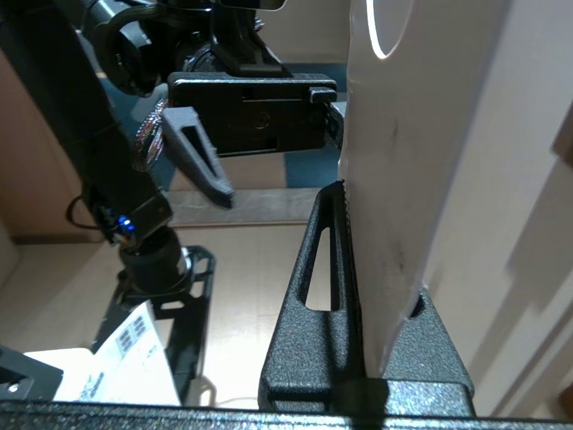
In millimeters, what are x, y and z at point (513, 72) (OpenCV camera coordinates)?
(248, -156, 407)

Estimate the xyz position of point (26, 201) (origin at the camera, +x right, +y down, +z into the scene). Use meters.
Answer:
(-0.915, -0.047, 1.412)

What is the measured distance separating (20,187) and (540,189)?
5.066 feet

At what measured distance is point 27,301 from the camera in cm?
133.6

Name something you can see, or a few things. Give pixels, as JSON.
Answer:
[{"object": "sign", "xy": [398, 150]}]

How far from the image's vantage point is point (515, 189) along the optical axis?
1.380 feet

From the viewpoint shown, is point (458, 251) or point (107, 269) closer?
point (458, 251)

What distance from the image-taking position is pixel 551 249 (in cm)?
37.3

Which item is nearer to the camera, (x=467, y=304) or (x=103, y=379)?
(x=103, y=379)

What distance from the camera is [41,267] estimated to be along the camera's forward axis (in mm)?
1461

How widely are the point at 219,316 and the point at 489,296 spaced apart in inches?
36.54

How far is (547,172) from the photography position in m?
0.370

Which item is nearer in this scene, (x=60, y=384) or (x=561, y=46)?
(x=60, y=384)

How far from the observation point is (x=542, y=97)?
365 mm

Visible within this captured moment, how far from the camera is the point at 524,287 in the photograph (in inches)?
16.54

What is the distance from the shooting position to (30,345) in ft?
3.907

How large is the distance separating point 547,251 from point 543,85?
0.545 ft

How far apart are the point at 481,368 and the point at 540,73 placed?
0.394m
